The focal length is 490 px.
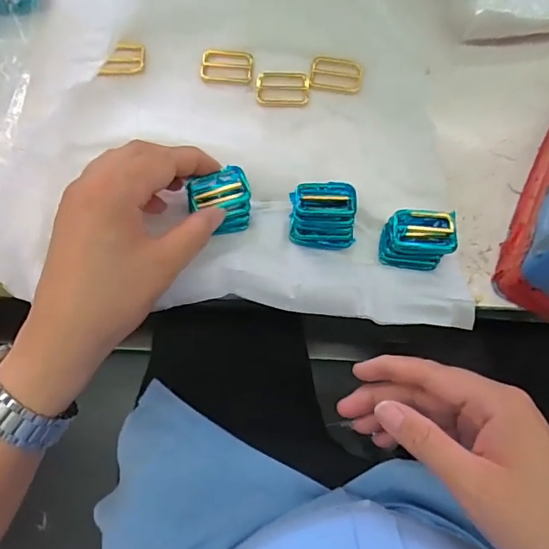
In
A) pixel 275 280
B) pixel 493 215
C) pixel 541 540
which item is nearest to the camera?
pixel 541 540

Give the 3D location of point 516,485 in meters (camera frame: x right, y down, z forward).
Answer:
(0.127, 0.111, 0.257)

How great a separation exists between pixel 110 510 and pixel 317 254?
30.6 centimetres

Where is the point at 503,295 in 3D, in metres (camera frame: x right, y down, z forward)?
(0.170, 0.016, 0.364)

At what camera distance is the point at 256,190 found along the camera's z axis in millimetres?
389

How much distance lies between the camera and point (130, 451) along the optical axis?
45.8 cm

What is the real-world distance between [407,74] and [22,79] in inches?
12.50

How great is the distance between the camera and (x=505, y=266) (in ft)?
1.182

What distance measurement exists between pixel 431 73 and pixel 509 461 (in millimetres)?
309

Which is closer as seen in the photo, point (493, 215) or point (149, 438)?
point (493, 215)

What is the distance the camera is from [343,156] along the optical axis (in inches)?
15.76

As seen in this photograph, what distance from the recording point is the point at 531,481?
0.843ft

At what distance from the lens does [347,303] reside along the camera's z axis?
33.3 centimetres

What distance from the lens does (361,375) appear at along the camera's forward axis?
330 mm

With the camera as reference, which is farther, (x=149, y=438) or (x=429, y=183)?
(x=149, y=438)

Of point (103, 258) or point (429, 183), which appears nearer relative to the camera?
point (103, 258)

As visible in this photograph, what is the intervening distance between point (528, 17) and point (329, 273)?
0.270m

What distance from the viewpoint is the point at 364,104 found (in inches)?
16.17

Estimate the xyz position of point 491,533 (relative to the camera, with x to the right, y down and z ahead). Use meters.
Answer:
(0.114, 0.136, 0.257)

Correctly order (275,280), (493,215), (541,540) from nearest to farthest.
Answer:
(541,540), (275,280), (493,215)

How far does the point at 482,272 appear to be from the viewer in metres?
0.371

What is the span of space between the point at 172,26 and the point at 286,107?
0.127 meters

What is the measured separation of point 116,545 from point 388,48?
485 millimetres
